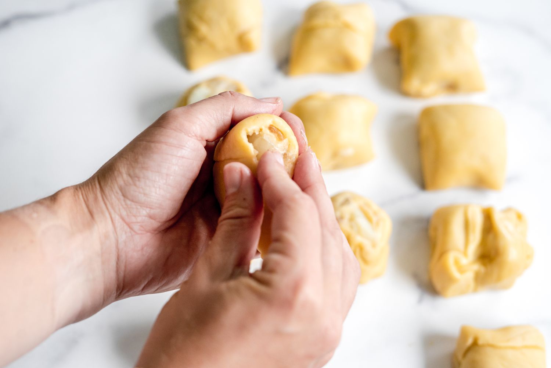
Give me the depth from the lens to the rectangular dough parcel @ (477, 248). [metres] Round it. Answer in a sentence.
The z-distance from the camera to the rectangular dough parcel @ (477, 248) is 0.41m.
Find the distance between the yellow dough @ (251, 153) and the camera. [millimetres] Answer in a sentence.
The range from the camera to the yellow dough @ (251, 153) is 294mm.
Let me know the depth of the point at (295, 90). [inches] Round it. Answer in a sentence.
The range from the camera to the point at (295, 90) is 18in.
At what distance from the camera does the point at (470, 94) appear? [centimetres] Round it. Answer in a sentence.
Seen from the camera, the point at (470, 94) lies at a depth of 47cm.
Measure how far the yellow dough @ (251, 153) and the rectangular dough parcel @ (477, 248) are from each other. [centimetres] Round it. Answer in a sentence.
The distance of the yellow dough @ (251, 153) from the rectangular dough parcel @ (477, 248) is about 18cm.
